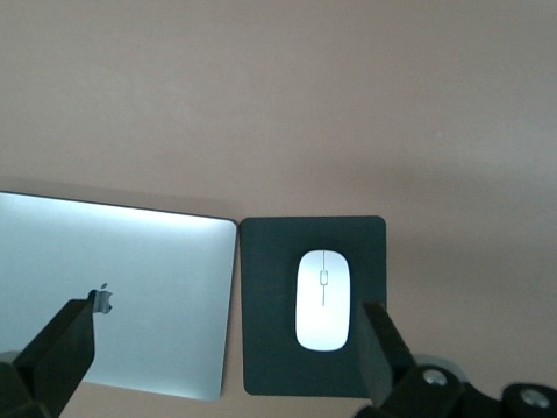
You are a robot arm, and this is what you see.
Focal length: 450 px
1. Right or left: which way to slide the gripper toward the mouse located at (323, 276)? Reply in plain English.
Looks like right.
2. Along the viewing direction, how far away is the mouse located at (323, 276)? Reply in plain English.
About 49.0 cm.
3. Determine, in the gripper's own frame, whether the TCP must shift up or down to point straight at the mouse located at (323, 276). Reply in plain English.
Move the gripper down.
